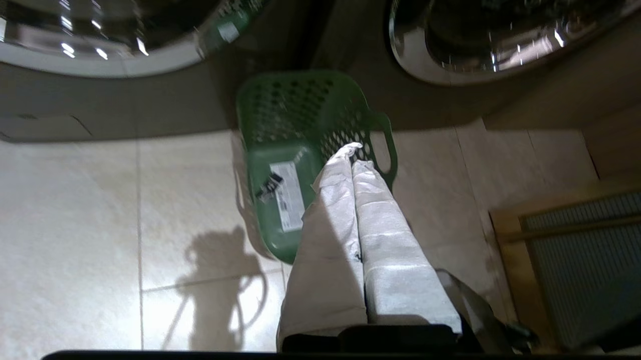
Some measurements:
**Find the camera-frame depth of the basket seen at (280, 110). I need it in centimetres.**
About 78.2cm

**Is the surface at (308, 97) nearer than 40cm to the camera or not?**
No

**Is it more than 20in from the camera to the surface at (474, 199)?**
Yes

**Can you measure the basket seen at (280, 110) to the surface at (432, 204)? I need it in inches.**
About 22.3in

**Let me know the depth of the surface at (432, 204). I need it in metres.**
About 1.027m

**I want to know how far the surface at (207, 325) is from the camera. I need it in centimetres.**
About 76.3cm

